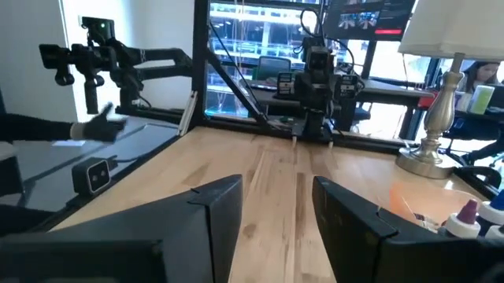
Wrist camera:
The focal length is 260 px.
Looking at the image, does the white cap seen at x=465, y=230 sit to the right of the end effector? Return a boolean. True
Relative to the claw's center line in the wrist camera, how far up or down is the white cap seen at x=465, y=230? Down 123 mm
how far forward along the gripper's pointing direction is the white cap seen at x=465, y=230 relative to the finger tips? 121 mm
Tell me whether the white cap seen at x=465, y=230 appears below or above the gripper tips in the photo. Below
